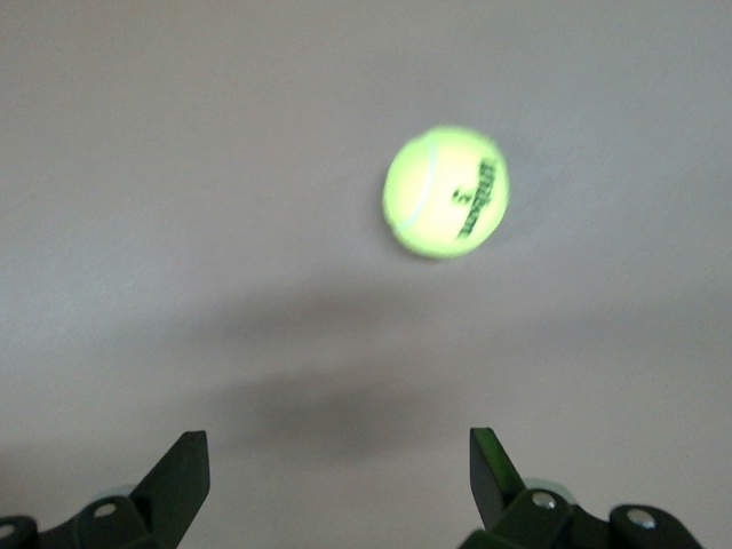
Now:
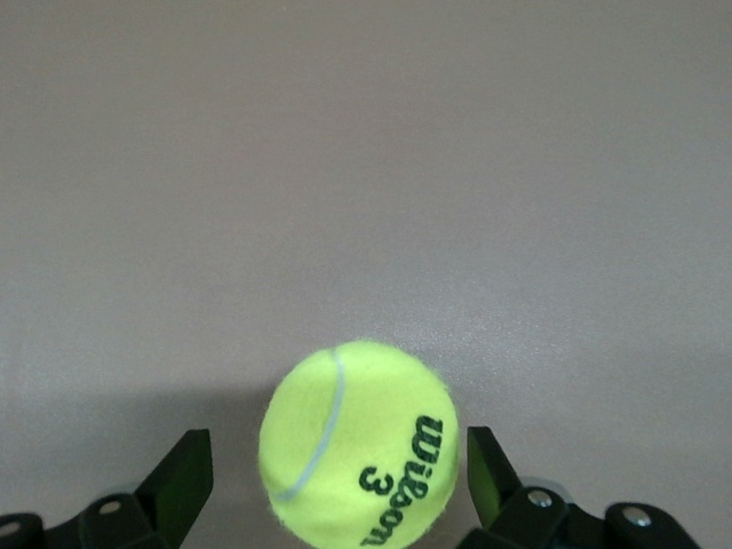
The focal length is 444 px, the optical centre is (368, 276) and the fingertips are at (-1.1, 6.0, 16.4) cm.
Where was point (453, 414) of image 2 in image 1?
[503, 166]
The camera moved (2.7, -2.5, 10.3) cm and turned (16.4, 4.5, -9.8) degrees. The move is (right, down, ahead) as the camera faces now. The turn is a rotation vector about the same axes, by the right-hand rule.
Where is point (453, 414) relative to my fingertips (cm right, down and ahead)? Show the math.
Match in image 1: (503, 166)
Lens distortion: small
With the camera's turn undone = (503, 166) rotated by (-16.4, -4.5, 9.8) degrees = (469, 316)
Parallax in y = 316 − 414 = -98 px
Pixels from centre = 316 − 276 = 40 px
Depth = (focal length × move down − pixels from centre × move ahead) ÷ parallax = (444 × (-2.5) − 40 × 10.3) ÷ (-98) = (-1110 − 412) ÷ (-98) = -1522 ÷ (-98) = 15.5 cm
Right of the camera = (x − centre x) × depth ÷ focal length = (453 − 368) × 15.5 ÷ 444 = 3.0 cm
Down from the camera = (y − centre y) × depth ÷ focal length = (414 − 276) × 15.5 ÷ 444 = 4.8 cm
From the fingertips = (right, down, depth) − fingertips = (3.0, 4.8, 15.5) − (-1.1, 6.0, 16.4) = (4.1, -1.2, -0.9) cm
Is that point where the fingertips would close? maybe
